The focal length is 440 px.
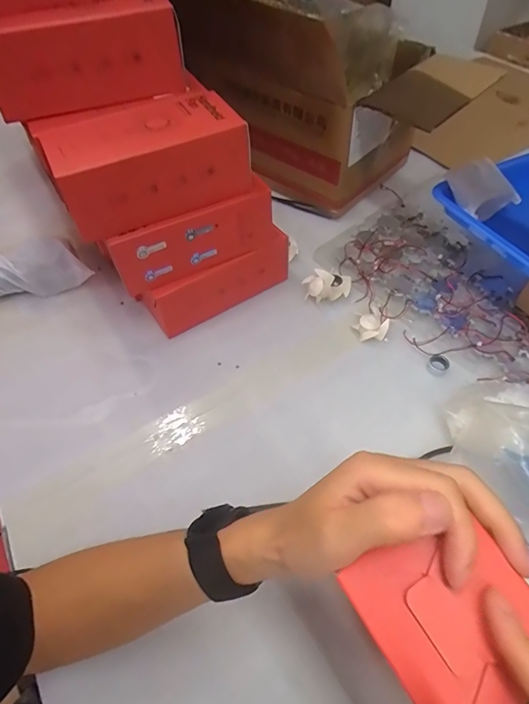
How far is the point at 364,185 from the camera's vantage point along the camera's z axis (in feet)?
2.223

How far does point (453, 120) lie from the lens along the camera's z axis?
2.720 feet

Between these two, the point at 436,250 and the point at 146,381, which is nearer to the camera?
the point at 146,381

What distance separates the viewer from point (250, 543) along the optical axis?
0.256 m

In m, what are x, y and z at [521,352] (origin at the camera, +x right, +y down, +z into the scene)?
(0.290, 0.001, 0.492)

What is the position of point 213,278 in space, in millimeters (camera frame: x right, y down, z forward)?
(-60, -88, 520)

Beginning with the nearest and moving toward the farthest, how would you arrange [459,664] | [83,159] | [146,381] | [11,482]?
[459,664]
[83,159]
[11,482]
[146,381]

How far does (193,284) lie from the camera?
0.511m

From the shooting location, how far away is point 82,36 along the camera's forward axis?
0.385 m

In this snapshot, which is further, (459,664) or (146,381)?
(146,381)

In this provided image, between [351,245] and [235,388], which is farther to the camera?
[351,245]

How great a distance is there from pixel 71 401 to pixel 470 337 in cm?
46.8

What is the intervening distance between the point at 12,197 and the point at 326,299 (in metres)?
0.584

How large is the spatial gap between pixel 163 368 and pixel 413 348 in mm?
298

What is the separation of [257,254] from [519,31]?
2.391m

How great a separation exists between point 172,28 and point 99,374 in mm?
369

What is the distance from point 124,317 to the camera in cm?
57.0

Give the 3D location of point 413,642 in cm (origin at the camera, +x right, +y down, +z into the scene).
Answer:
(6.8, 13.2, 19.8)

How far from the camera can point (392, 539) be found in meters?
0.192

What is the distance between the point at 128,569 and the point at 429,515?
20.4 centimetres

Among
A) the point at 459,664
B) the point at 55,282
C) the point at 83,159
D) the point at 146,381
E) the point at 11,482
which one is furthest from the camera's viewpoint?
the point at 55,282

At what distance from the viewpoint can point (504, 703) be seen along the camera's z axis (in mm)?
187

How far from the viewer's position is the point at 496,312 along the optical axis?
1.744 feet
